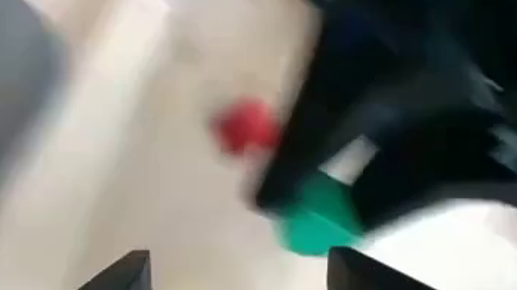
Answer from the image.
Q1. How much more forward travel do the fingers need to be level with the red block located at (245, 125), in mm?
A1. 192 millimeters

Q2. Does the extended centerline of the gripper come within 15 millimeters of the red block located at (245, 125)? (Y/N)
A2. N

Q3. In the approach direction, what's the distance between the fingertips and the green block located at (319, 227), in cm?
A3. 6.1 centimeters

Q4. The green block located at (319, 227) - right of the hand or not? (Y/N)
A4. Y

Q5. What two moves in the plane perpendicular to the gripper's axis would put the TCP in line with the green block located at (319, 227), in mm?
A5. right by 36 millimeters, then down by 20 millimeters

